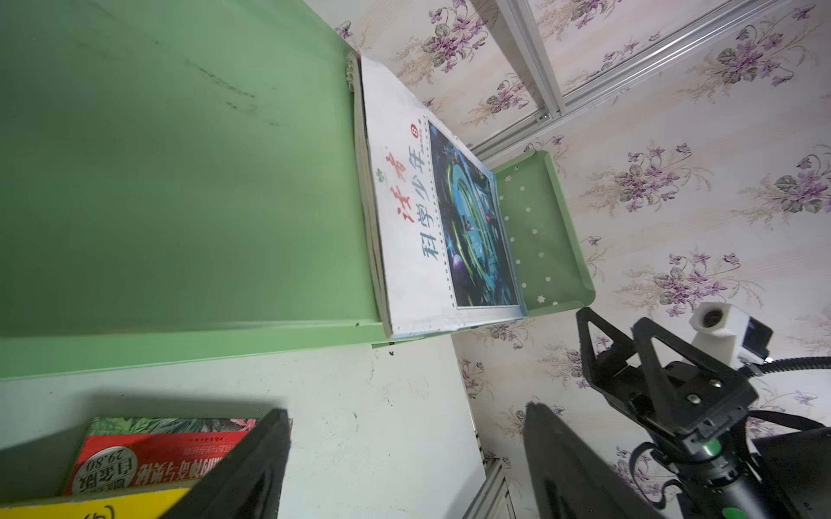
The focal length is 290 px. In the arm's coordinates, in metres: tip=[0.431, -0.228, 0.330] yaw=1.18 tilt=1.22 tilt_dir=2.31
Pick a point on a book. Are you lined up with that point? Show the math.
Book: pixel (436, 244)
Spot straight below the gripper: (155, 436)
Gap right in the picture ≈ 0.078 m
Gap up in the picture ≈ 0.120 m
Picture right, in the arm's axes = (cos(yaw), sin(yaw)) = (cos(1.18), sin(1.18)) = (0.381, 0.925)
Picture up, in the arm's axes = (-sin(yaw), cos(yaw)) = (-0.925, 0.381)
Move = gap right · picture right + gap up · picture up = 0.078 · (0.381, 0.925) + 0.120 · (-0.925, 0.381) = (-0.081, 0.118) m
Goal = tip + move = (0.431, -0.228) + (-0.081, 0.118) = (0.350, -0.110) m
Length of the move = √((-0.081)² + 0.118²) = 0.143 m
Lined up (within 0.02 m)? 0.143 ≥ 0.02, so no
